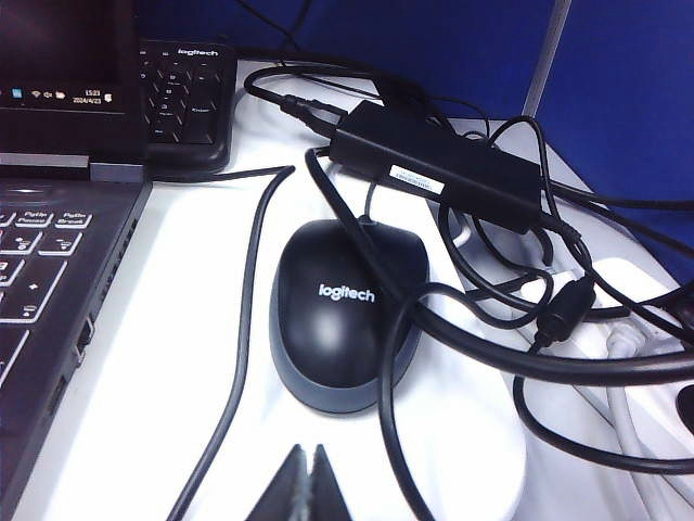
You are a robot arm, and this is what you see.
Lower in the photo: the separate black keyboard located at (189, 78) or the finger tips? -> the finger tips
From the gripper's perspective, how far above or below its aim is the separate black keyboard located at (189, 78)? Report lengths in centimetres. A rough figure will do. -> up by 1
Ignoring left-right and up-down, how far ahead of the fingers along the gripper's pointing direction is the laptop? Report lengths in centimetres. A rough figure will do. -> 15
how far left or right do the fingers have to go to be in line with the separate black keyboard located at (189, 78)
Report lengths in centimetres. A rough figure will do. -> left by 11
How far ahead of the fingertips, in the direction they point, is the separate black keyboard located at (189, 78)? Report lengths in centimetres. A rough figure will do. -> 29
